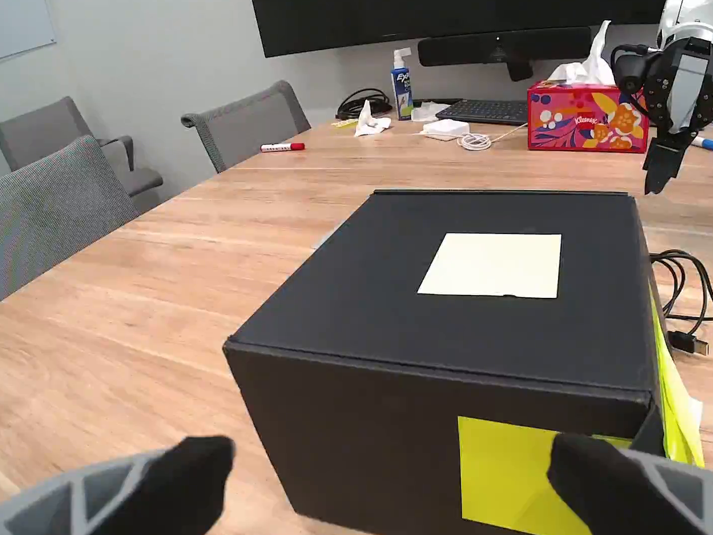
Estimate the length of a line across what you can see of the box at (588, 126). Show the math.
True span ~ 12.0 cm
Edge pixels: (587, 150), (590, 84)
Span in pixels = sqrt((590 - 587)**2 + (150 - 84)**2) = 66 px
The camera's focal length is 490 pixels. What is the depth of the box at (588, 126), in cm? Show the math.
Depth = focal length * true span / span in pixels = 490 * 12.0 / 66 = 89.1 cm
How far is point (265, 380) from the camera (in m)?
0.259
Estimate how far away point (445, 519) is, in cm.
27.8
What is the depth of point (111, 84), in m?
2.151
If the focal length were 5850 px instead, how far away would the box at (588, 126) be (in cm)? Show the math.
Depth = focal length * true span / span in pixels = 5850 * 12.0 / 66 = 1063.6 cm
